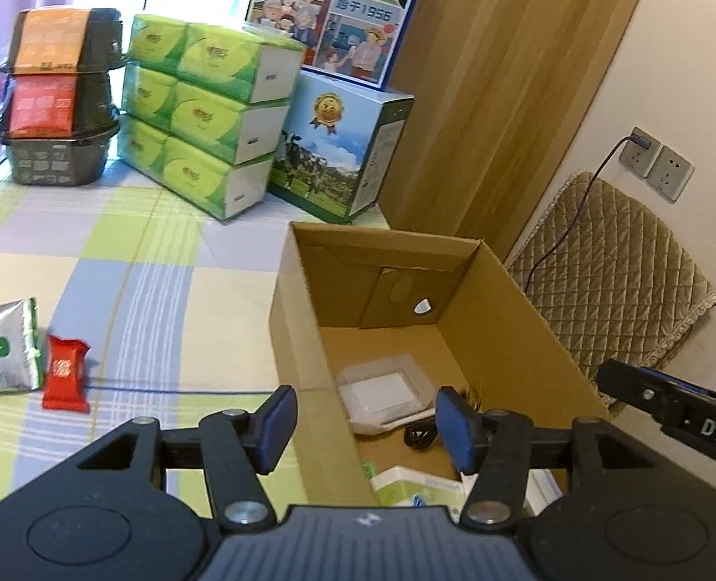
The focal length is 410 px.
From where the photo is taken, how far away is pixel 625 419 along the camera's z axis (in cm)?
67.8

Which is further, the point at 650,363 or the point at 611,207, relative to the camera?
the point at 611,207

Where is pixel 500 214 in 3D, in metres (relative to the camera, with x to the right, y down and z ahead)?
(0.334, -0.179, 0.925)

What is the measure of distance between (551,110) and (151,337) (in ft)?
2.776

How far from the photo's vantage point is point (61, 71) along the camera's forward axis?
1.208 feet

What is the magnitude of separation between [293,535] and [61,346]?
34.4 cm

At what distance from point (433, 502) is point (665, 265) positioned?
0.614m

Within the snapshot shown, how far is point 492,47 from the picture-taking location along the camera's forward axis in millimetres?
629

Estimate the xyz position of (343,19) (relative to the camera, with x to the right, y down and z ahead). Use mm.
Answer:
(-22, -365, 471)

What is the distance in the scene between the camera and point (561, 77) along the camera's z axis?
70.2cm

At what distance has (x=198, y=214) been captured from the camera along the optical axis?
20.94 inches

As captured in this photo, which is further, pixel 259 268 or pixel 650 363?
pixel 650 363

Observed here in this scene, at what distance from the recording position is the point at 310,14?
46.8 centimetres

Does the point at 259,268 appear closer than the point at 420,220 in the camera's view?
Yes

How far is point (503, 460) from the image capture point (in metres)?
0.076

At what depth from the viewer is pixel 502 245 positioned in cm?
99.0

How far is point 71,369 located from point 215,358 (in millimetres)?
139

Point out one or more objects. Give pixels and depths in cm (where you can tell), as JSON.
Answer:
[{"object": "cardboard box", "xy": [297, 330], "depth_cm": 30.4}, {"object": "clear plastic case", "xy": [384, 392]}, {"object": "checked tablecloth", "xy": [99, 252], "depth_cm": 42.0}, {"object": "red snack packet", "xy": [65, 367], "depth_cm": 28.2}]
